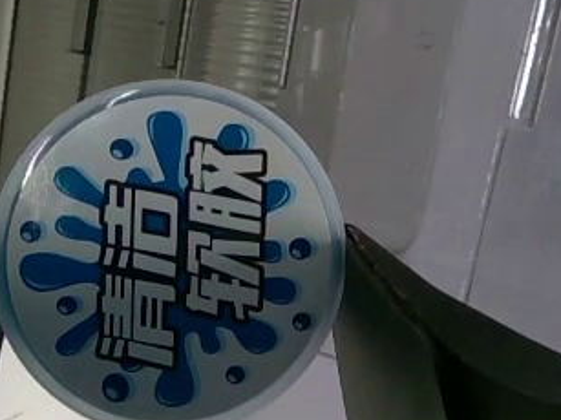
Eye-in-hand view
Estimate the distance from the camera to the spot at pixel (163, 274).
12.3 cm
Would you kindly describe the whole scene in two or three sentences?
A round white lid with blue splashes and bold Chinese characters fills the left side of the view. Behind it are pale, translucent surfaces with ridges and raised edges that look like plastic. A dark, curved shape reaches in from the lower right and meets the edge of the lid.
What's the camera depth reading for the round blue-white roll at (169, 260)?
12.3 cm
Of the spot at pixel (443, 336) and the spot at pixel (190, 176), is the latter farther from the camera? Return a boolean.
true
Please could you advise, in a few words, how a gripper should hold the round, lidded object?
Grip gently around its sides.
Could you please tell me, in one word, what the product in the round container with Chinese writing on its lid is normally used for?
Cleaning
